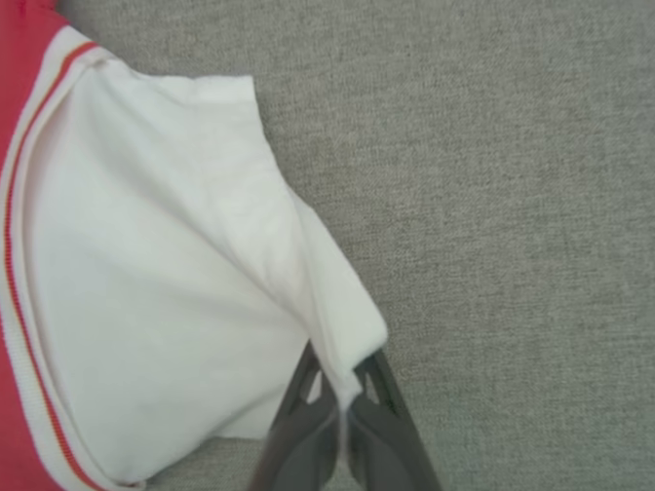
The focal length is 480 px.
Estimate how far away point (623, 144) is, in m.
0.140
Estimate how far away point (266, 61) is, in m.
0.156
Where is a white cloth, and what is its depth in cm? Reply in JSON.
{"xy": [192, 275], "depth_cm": 13.1}
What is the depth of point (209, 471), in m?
0.155
